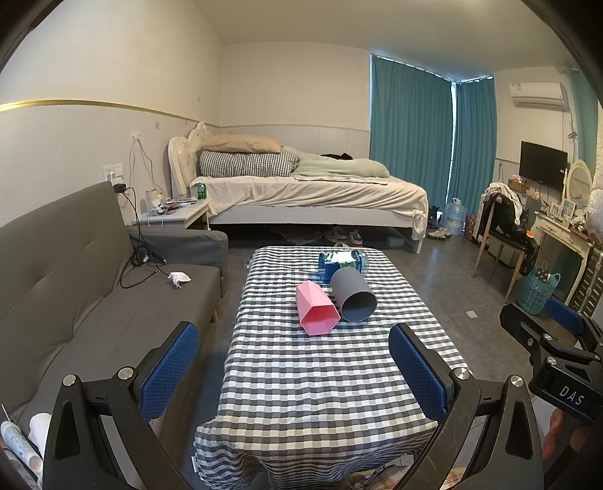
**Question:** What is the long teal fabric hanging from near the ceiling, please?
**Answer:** It is a set of curtains.

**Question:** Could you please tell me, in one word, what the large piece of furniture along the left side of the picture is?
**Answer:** Sofa

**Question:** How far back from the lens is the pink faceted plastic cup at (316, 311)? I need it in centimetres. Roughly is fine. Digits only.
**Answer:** 37

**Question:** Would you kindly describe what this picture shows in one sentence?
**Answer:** The picture shows a lived-in room with furniture around a checkered-cloth-covered surface holding a few objects, with dark gripper jaws with blue pads in the foreground.

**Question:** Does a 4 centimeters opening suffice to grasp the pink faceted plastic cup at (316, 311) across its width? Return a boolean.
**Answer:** False

